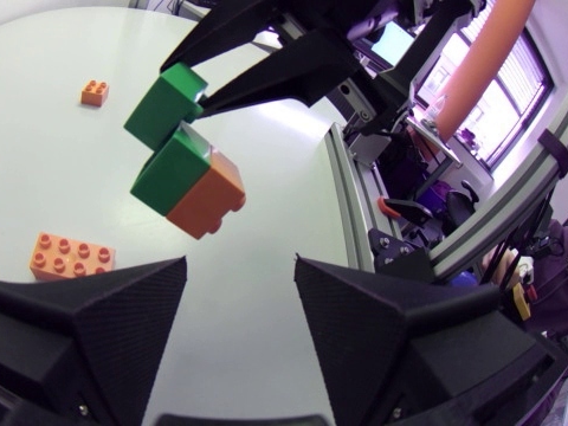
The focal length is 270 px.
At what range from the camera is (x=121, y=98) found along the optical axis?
297 mm

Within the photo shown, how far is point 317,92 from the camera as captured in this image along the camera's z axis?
0.148 meters

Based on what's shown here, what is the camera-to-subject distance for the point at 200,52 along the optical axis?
0.116 m

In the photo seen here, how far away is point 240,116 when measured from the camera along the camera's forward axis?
415 millimetres

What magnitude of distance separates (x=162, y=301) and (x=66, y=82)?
0.381 meters

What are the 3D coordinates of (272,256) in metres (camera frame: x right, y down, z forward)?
(-0.011, 0.043, 0.268)

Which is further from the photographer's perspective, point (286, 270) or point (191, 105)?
point (286, 270)

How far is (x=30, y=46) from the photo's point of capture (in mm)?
254

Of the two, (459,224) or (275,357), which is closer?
(275,357)

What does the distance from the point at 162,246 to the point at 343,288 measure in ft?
0.579

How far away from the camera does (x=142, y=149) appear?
26.3cm

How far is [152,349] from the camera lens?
0.272 feet

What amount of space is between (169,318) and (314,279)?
0.210ft

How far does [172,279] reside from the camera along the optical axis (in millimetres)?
105

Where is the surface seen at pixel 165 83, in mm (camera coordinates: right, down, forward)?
(-45, -50, 88)

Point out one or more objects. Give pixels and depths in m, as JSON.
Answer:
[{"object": "long orange brick", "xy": [75, 256], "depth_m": 0.145}]

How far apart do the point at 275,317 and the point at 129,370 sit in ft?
0.559

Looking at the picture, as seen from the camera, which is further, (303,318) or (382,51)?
(382,51)
